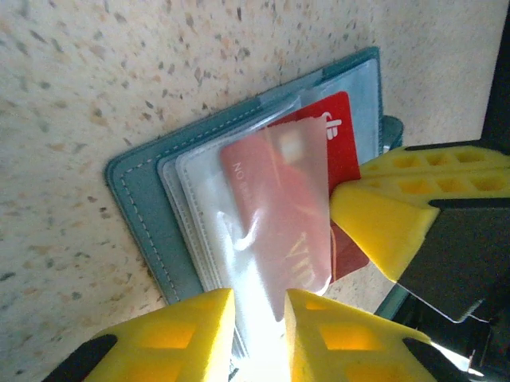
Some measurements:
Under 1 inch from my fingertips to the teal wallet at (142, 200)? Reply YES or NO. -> NO
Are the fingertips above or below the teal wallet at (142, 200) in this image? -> below
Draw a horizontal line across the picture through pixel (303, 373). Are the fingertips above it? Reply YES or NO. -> YES
